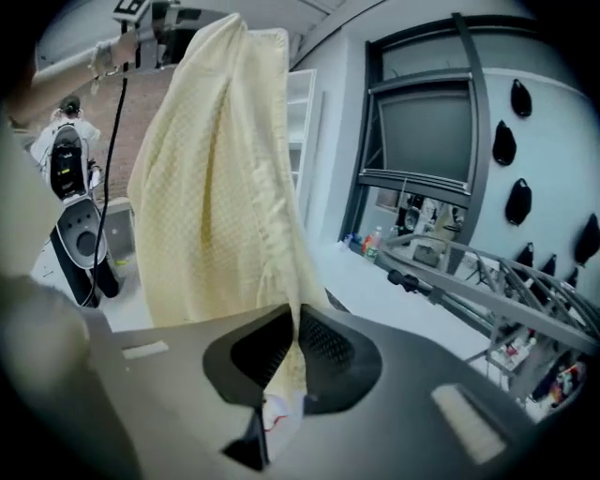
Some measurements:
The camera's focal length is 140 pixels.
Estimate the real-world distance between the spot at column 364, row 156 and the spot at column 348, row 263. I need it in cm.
Roughly 91.2 centimetres.
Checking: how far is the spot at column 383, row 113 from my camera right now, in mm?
Roughly 924 millimetres.
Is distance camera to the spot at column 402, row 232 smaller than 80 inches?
Yes.
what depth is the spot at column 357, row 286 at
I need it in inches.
Roughly 34.6 inches.
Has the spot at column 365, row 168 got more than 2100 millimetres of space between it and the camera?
No.
